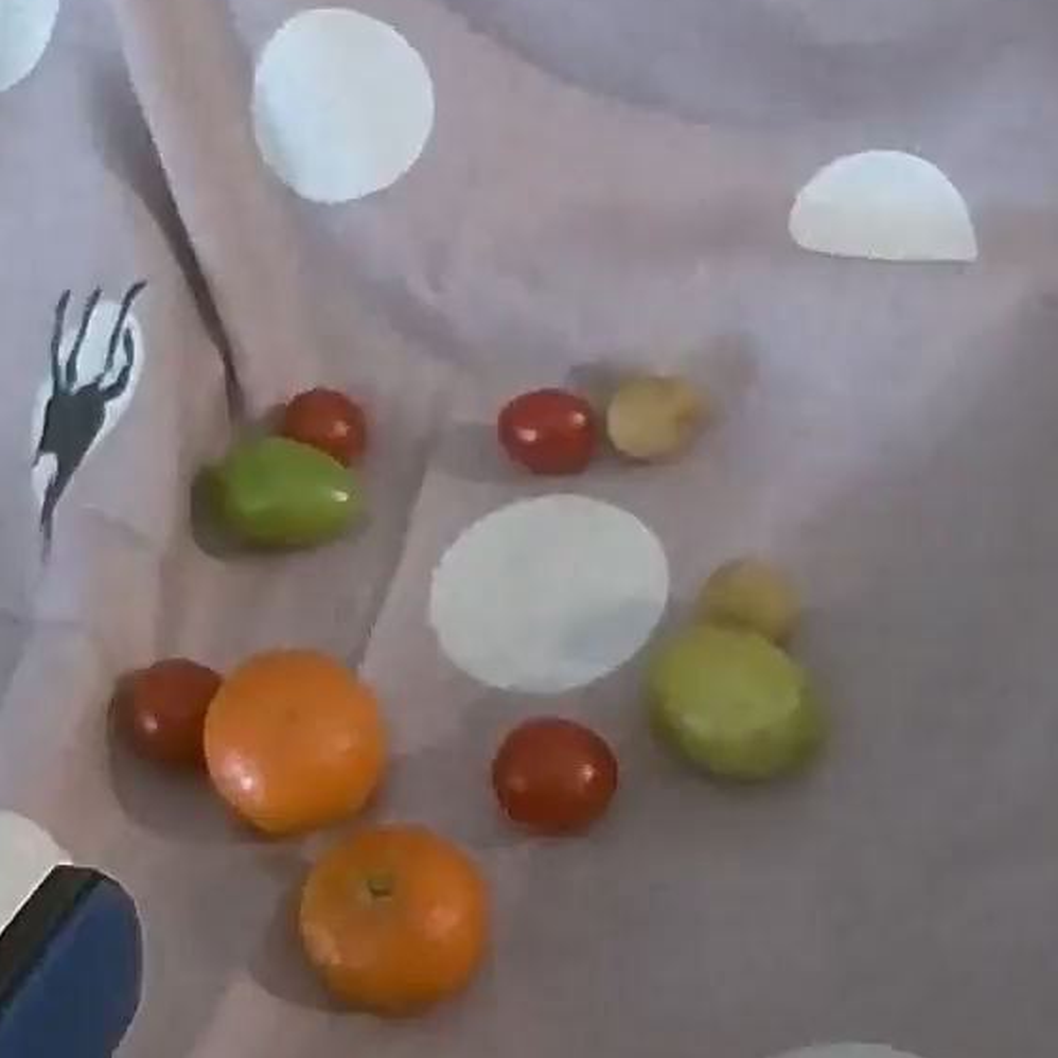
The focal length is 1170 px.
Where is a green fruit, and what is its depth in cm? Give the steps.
Position in the image: (729, 693)
Edge pixels: (663, 647), (803, 757)
Size in the image = √((803 - 663)² + (757 - 647)²) = 178 px
True size ≈ 4.2 cm
Depth = focal length · true size / size in the image = 1170 · 4.2 / 178 = 27.6 cm
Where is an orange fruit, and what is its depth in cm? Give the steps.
Position in the image: (298, 735)
Edge pixels: (272, 654), (314, 827)
Size in the image = √((314 - 272)² + (827 - 654)²) = 178 px
True size ≈ 4.4 cm
Depth = focal length · true size / size in the image = 1170 · 4.4 / 178 = 28.9 cm
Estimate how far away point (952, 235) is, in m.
0.398
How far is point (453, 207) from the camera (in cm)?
38.2
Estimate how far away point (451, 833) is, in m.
0.281
